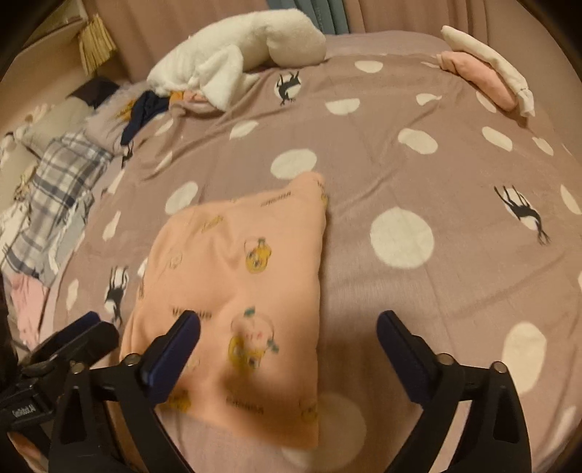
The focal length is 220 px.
point 173,152 depth (from camera) (mm): 387
point 293,274 camera range (mm): 148
point 187,71 / point 321,402 distance (mm): 699
